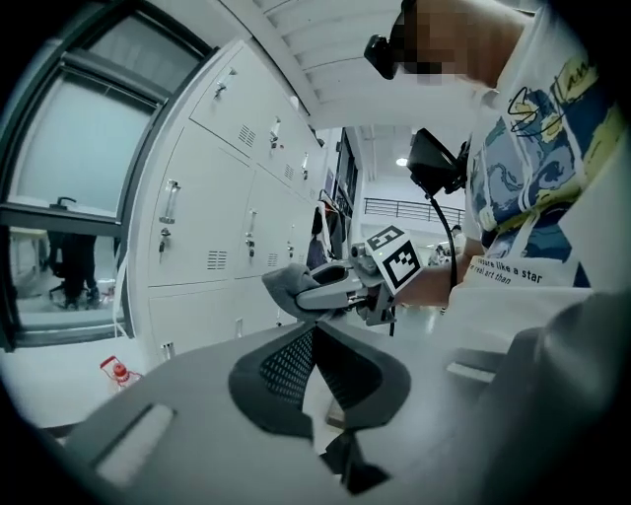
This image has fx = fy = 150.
Guess how far point 357,190 is from the lens. About 5.53 meters.
From the camera's point of view, which is nearer: point 222,290 or point 361,210? Point 222,290.
How far away does point 406,202 sit from the point where this was shot? About 5.04 meters.
From where this photo was taken, how far away is point 250,149? About 0.46 meters.
